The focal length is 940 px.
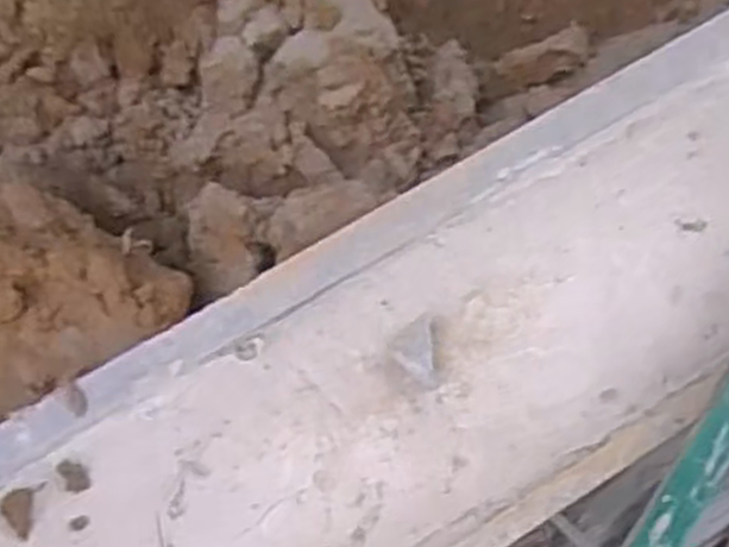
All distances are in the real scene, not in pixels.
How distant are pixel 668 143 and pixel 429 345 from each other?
22.5cm

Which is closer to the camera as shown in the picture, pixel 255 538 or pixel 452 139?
pixel 255 538

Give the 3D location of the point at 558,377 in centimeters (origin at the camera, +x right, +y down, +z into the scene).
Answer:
(12.1, 6.5, 57.7)

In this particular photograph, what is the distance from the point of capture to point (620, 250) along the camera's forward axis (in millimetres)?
611

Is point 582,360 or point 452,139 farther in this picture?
point 452,139

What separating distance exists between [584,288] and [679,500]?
19.2 centimetres

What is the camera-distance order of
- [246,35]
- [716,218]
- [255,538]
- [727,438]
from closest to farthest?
[727,438]
[255,538]
[716,218]
[246,35]

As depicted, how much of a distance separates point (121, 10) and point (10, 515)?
0.46 m

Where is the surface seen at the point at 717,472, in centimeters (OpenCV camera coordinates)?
(17.5, 9.8, 44.7)

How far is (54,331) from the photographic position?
0.59 m

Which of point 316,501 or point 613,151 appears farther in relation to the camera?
point 613,151

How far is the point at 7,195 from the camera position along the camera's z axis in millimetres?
619

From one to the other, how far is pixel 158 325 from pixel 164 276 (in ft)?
0.12

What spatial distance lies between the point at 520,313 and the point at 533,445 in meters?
0.09

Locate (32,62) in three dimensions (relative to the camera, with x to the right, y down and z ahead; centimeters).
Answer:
(-27.7, -17.2, 85.5)

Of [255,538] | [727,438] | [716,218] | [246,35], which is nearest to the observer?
[727,438]

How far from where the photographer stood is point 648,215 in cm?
62.1

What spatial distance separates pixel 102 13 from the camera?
2.782 feet

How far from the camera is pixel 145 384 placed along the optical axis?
0.58 m

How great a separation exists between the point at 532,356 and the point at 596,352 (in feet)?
0.13

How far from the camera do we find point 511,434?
0.56m

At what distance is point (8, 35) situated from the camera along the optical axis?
2.847ft

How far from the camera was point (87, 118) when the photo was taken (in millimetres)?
759
